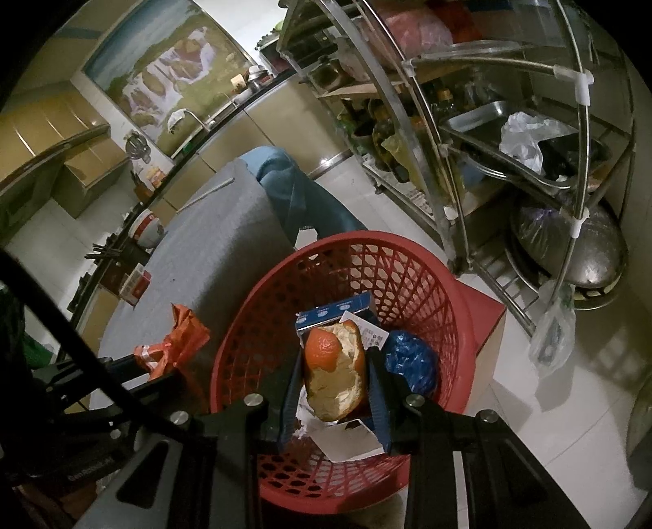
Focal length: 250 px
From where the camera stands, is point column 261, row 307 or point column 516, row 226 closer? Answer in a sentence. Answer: Between point column 261, row 307 and point column 516, row 226, the one closer to the camera is point column 261, row 307.
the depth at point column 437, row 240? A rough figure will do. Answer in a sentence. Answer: The z-distance from the camera to point column 437, row 240 is 85 centimetres.
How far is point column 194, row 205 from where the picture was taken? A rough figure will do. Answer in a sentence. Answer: Seen from the camera, point column 194, row 205 lies at a depth of 62 centimetres.
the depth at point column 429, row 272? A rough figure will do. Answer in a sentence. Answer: Measured from the camera, point column 429, row 272 is 17 centimetres away.
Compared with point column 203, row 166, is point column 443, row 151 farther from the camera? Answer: nope
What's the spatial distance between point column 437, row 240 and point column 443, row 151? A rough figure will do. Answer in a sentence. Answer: Taking depth into account, point column 437, row 240 and point column 443, row 151 are 47 centimetres apart.
